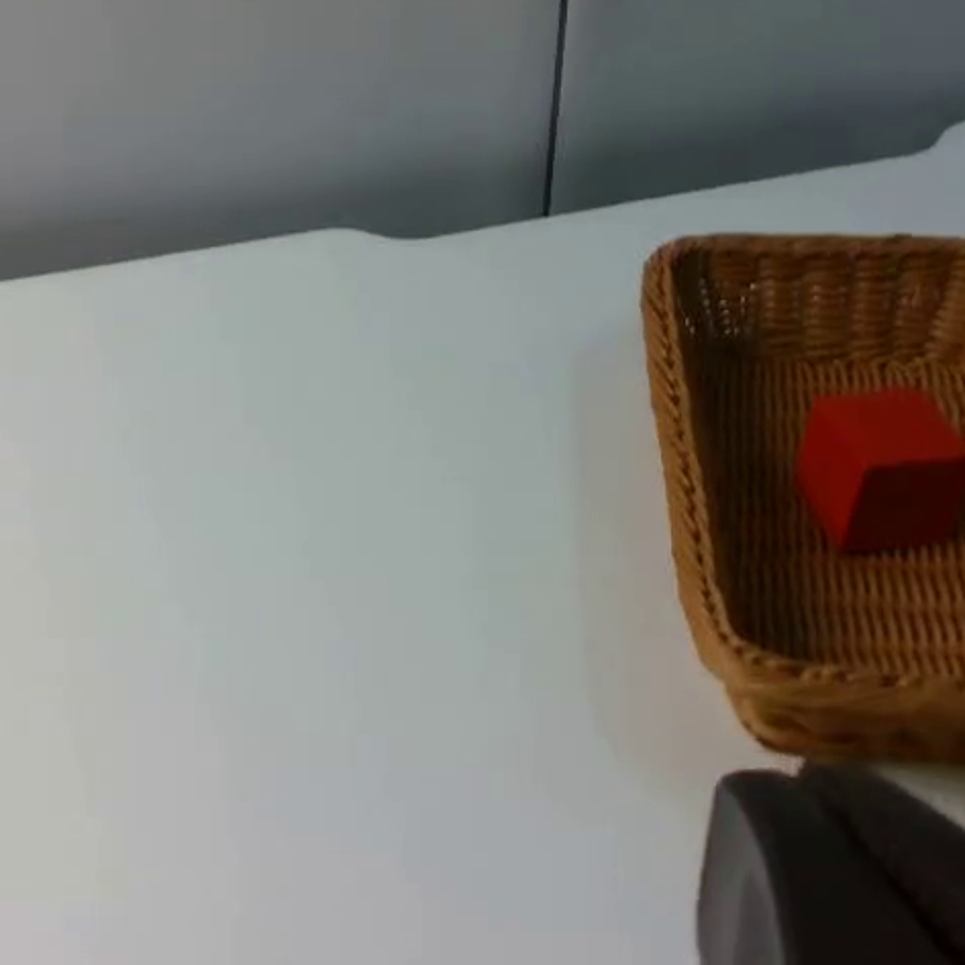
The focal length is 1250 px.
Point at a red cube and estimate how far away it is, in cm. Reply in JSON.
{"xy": [884, 470], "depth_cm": 52.6}
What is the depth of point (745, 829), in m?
0.108
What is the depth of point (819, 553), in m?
0.560
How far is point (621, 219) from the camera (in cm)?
79.3
